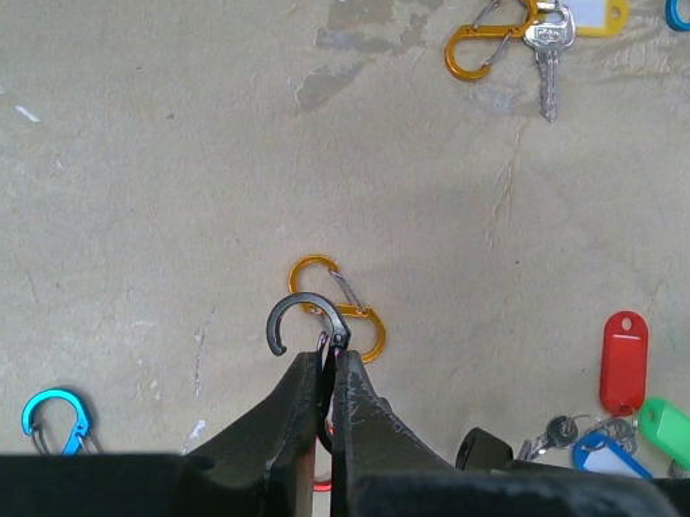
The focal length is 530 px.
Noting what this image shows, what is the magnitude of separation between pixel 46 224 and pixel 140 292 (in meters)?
0.044

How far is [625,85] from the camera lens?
248 mm

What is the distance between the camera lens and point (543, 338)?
0.234m

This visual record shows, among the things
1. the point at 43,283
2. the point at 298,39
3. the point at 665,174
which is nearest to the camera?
the point at 43,283

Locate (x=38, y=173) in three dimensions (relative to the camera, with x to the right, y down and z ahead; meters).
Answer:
(-0.119, -0.033, 0.207)

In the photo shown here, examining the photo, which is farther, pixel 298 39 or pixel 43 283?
pixel 298 39

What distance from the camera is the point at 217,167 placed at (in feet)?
0.712

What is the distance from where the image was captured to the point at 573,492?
1.22 inches

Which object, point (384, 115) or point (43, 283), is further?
point (384, 115)

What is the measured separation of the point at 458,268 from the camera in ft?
0.755

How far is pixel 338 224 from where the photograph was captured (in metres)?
0.223

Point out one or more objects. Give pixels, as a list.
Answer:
- black keyring (303, 298)
- keys (605, 454)

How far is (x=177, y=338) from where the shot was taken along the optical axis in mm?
211

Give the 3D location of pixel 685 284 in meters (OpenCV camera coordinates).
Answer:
(0.165, 0.013, 0.247)

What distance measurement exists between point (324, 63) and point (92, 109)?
0.096 metres

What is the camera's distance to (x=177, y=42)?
218mm

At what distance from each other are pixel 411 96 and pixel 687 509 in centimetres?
18.0

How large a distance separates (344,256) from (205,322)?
0.206ft
